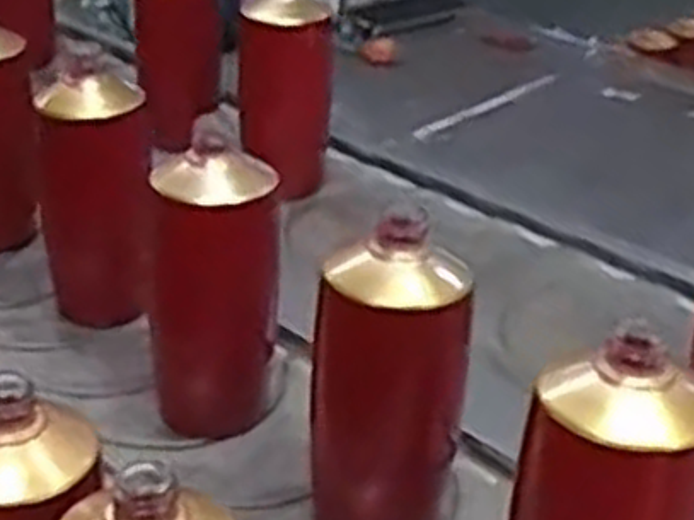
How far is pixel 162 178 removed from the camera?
68.9 cm

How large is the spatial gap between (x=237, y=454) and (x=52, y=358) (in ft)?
0.48

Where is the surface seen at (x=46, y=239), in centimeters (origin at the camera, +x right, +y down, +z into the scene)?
(-24.0, -1.7, 92.5)

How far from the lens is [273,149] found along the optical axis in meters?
1.07

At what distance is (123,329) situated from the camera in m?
0.85

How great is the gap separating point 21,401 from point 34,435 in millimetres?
17

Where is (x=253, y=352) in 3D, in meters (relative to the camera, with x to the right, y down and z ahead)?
(-0.062, 0.060, 0.768)

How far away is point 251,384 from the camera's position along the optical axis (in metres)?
0.77

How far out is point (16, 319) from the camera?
0.84 metres

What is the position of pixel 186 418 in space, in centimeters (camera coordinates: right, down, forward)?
(-10.5, 10.2, 76.0)

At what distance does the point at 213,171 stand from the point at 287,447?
7.51 inches

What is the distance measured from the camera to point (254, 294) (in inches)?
29.60

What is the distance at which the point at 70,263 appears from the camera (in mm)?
905

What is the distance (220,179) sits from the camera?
695 millimetres

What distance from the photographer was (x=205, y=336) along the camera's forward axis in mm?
751
